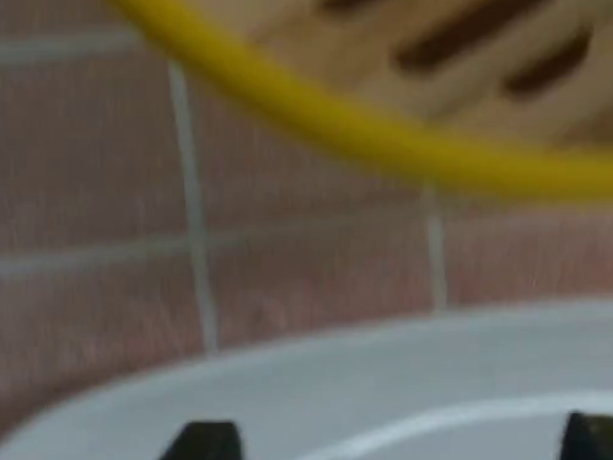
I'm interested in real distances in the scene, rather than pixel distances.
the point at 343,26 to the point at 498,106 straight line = 3.1 centimeters
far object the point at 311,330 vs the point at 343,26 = the point at 311,330
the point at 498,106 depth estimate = 19.5 centimeters
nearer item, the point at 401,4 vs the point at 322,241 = the point at 401,4
